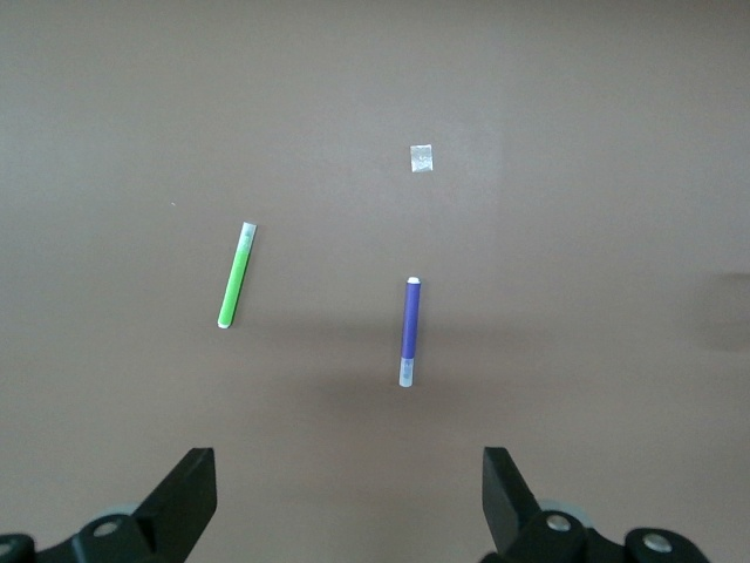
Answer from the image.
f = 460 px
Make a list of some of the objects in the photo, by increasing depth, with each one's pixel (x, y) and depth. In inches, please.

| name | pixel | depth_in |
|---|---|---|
| clear tape piece | [421, 156] | 20.5 |
| blue marker | [413, 287] | 20.9 |
| green marker | [240, 260] | 21.2 |

